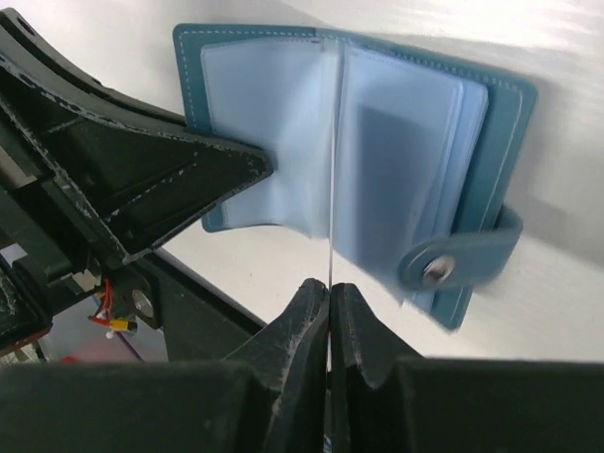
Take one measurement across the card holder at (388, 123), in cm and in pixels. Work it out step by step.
Actual span ≈ 14.3 cm
Edge pixels: (189, 126), (502, 206)
Span in pixels = sqrt((502 - 189)^2 + (206 - 126)^2) = 323 px
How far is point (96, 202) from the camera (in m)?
0.17
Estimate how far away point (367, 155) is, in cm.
18.5
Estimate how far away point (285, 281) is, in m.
0.28
